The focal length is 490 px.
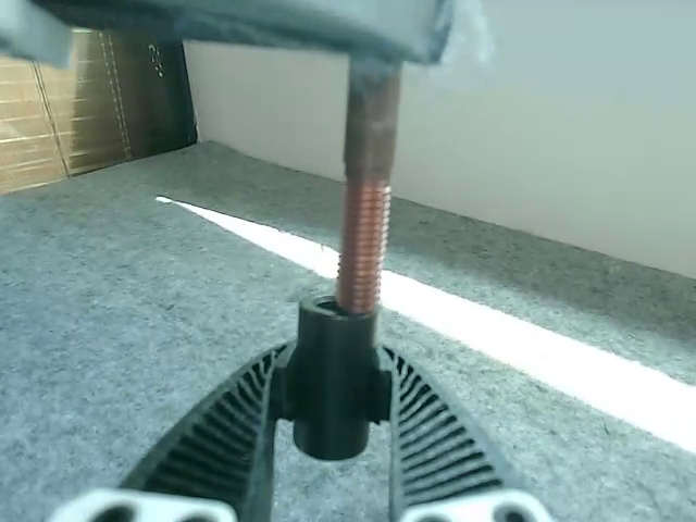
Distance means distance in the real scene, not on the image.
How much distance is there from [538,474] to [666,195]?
276 mm

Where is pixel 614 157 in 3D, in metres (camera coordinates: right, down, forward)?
(0.215, -0.089, 0.417)

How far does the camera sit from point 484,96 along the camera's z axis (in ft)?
1.524

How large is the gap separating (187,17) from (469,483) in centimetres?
9.1

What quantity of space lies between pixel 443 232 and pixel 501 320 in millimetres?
148

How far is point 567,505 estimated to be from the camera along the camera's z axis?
236 millimetres

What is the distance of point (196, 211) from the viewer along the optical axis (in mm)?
536

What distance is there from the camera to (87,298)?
0.390m

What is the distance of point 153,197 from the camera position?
1.876 ft

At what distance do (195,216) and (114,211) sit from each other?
9.2 centimetres

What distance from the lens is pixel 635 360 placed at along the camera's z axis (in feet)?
1.071

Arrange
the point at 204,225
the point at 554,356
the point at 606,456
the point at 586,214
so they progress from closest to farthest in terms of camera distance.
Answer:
the point at 606,456 → the point at 554,356 → the point at 586,214 → the point at 204,225

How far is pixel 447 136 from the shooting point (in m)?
0.505

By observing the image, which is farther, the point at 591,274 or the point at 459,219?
the point at 459,219

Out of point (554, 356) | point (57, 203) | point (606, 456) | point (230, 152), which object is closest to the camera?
point (606, 456)

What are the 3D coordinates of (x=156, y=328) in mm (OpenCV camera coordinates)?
(-148, 49, 355)

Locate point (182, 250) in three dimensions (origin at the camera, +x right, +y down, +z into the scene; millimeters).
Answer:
(-166, -10, 458)

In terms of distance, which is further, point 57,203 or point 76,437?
point 57,203

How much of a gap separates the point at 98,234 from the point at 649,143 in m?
0.507

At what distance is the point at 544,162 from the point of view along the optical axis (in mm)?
455

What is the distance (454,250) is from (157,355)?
0.877ft

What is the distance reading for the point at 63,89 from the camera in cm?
62.5

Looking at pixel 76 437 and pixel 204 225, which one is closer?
pixel 76 437
